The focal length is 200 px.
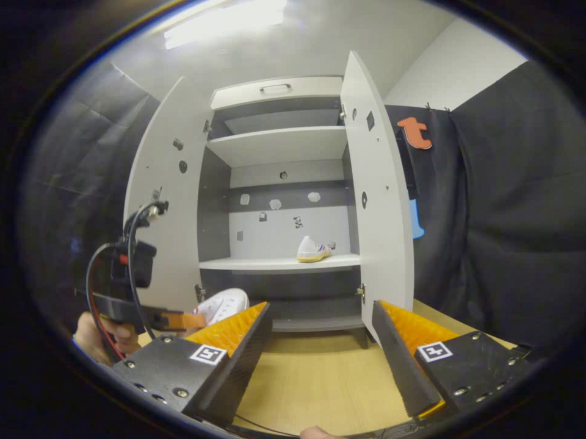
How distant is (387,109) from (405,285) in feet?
4.32

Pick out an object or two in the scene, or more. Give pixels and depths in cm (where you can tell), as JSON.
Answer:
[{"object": "lifted shoe", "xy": [224, 303], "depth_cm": 32.3}, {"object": "yellow wooden floor", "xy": [320, 378]}, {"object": "shelved shoe", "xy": [312, 250], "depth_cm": 49.9}, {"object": "cabinet", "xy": [283, 201], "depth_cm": 83.9}]

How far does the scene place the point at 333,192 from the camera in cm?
81.6

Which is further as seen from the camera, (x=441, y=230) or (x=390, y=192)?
(x=441, y=230)

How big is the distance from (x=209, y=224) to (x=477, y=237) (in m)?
1.33

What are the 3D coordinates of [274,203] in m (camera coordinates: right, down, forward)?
(-0.079, -0.080, 0.842)

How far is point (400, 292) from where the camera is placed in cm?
23.1

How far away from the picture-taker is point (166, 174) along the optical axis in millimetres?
407

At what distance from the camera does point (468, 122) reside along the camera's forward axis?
701mm

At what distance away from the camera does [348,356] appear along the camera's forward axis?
392 mm

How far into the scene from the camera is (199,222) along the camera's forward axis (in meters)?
0.58

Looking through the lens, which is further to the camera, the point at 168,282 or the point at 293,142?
the point at 293,142

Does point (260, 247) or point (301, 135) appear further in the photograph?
point (260, 247)

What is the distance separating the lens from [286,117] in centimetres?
72.1

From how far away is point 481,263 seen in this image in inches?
26.12

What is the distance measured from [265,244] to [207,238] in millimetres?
265

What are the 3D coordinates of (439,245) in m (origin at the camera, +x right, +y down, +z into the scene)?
(0.807, 0.162, 0.847)

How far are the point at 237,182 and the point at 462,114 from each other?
149.6 centimetres
